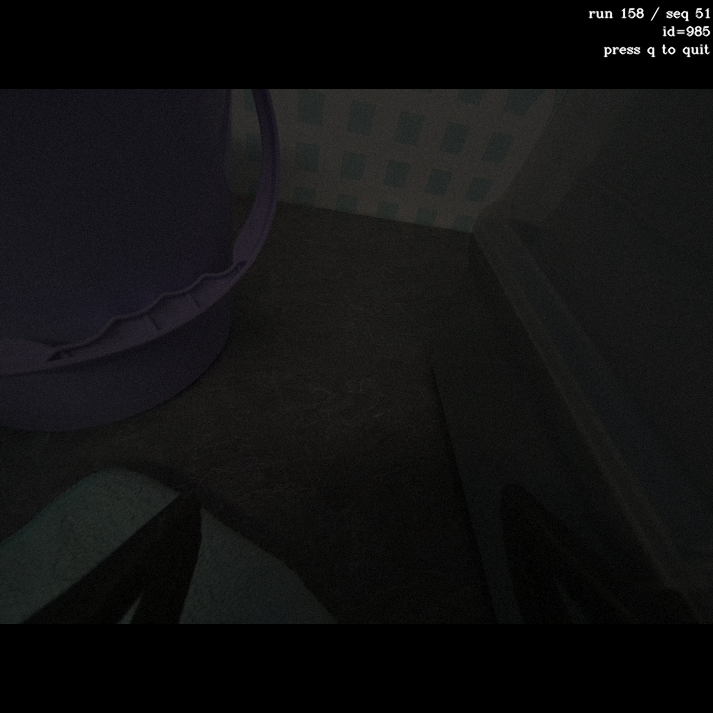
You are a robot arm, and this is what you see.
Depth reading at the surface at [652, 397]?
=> 0.090 m
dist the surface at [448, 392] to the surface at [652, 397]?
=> 0.129 m
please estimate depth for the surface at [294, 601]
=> 0.138 m
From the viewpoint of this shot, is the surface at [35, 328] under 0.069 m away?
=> no
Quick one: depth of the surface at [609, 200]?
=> 0.109 m
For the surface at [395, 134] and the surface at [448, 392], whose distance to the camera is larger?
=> the surface at [395, 134]
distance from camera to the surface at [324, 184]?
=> 0.420 m
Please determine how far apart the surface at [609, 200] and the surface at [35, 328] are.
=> 0.218 m
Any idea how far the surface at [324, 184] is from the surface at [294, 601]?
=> 0.436 m
